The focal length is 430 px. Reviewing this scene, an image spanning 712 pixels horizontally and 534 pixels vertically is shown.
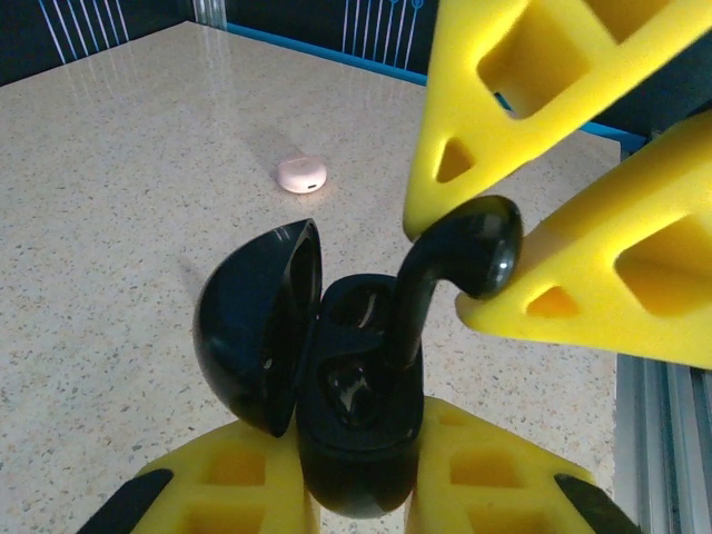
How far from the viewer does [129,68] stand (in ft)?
1.900

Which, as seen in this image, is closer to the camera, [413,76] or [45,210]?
[45,210]

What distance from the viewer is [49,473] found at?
0.746 ft

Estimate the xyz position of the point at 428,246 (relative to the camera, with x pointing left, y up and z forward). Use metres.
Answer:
(-0.010, 0.003, 0.062)

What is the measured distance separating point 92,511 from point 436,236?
248mm

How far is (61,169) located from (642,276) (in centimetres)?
48.5

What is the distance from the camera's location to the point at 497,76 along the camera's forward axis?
66mm

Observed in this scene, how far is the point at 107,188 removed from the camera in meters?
0.398

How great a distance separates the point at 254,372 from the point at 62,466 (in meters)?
0.240

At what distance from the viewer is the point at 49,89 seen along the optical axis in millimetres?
519

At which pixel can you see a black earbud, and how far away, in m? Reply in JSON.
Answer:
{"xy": [473, 239], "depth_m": 0.058}

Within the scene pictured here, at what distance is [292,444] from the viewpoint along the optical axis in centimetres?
6.8

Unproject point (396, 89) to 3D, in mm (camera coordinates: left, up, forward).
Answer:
(-58, 251, 613)

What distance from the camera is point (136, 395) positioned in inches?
10.30

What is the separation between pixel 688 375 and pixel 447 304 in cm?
17.9

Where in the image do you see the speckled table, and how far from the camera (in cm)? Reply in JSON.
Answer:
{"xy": [111, 167], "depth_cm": 42.0}

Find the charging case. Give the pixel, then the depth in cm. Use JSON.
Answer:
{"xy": [334, 445], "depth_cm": 6.3}

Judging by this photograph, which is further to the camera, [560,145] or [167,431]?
[560,145]

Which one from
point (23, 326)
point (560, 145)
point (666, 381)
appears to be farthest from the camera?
point (560, 145)

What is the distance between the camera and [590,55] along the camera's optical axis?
0.047 m
